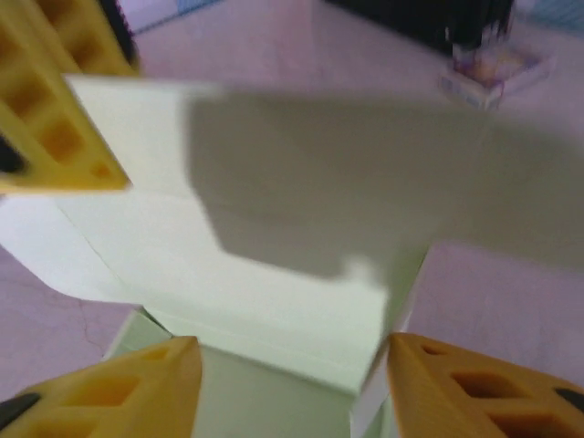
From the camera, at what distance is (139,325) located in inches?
8.56

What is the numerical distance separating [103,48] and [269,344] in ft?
0.497

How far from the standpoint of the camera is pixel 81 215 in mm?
137

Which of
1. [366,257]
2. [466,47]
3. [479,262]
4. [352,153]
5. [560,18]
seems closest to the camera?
[352,153]

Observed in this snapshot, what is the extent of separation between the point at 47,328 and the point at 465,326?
0.935ft

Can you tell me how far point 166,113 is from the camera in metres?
0.083

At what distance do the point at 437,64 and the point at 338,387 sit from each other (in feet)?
1.158

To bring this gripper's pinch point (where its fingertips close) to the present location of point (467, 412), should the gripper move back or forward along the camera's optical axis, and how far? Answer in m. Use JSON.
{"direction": "back", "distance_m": 0.037}

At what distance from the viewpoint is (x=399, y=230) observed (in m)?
0.087

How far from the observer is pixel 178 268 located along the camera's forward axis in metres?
0.149

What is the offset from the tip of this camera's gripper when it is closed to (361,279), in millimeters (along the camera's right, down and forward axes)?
(21, -17, 17)

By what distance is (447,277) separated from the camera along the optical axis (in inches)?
9.32

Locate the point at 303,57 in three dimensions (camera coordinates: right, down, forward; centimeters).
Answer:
(1.9, -20.1, 44.1)

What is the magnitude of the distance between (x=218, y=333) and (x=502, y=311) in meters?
0.172

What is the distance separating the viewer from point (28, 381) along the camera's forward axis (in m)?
0.234

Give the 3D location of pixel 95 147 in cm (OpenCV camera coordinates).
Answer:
(-5.1, -1.9, 9.4)

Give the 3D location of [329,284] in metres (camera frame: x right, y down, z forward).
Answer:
(0.014, 0.021, 0.118)

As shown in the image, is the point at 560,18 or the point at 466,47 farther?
the point at 560,18

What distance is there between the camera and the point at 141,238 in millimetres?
138

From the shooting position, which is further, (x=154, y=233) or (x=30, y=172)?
(x=154, y=233)

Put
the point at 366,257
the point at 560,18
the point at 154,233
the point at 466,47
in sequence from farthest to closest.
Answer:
1. the point at 560,18
2. the point at 466,47
3. the point at 154,233
4. the point at 366,257

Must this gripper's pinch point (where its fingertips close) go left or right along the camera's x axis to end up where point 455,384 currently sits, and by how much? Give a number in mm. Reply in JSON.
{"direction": "right", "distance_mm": 29}

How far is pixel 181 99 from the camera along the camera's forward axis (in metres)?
0.079

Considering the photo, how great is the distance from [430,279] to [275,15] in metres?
0.465

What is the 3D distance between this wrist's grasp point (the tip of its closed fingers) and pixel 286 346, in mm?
94

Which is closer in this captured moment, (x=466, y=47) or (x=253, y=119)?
(x=253, y=119)

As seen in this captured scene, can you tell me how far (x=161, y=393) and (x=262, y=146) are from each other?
0.055 metres
